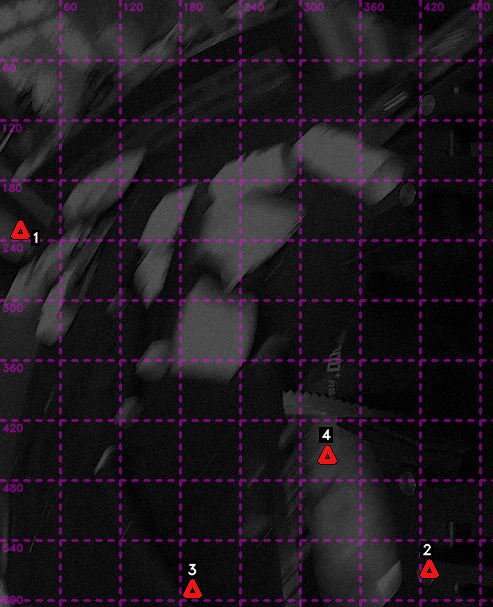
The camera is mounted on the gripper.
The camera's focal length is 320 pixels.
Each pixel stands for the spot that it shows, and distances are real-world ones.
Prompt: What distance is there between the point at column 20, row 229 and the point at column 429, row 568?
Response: 178.7 cm.

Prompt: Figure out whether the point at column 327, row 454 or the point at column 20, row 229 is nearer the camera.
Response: The point at column 327, row 454.

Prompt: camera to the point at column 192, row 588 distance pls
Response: 11.8 cm.

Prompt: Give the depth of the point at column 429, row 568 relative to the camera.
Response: 5.0 cm.

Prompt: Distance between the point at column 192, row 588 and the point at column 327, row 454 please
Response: 10.8 cm.

